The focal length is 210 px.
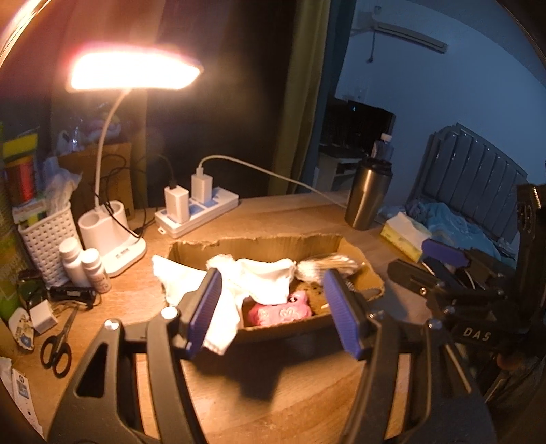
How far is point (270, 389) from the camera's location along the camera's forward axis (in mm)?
170

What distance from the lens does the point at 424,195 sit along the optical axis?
5.446 feet

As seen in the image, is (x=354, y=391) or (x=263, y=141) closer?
(x=354, y=391)

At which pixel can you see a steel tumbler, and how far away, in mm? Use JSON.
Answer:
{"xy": [367, 195], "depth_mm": 430}

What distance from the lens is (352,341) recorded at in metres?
0.069

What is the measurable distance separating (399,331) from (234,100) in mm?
866

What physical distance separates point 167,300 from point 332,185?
123.3 centimetres

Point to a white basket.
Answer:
(44,246)

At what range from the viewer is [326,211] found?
535 millimetres

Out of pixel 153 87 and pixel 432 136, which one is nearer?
pixel 153 87

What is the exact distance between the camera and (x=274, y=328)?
0.599 ft

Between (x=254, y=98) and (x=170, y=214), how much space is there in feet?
2.244

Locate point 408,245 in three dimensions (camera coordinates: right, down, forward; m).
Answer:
(0.313, 0.056, 0.398)

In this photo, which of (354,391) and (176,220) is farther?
(176,220)

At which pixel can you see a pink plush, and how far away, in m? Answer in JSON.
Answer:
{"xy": [280, 313], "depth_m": 0.218}

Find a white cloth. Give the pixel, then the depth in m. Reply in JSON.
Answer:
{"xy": [263, 280], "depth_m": 0.248}

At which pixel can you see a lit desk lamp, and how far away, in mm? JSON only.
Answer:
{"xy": [113, 236], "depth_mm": 268}

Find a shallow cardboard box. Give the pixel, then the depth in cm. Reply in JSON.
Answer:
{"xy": [259, 244], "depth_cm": 28.8}

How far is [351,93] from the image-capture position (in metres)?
1.663

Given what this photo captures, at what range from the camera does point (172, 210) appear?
347 mm

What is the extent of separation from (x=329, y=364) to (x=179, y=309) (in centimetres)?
21.3

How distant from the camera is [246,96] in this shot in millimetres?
760

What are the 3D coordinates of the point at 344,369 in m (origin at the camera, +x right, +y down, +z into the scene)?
(0.089, 0.180, 0.196)
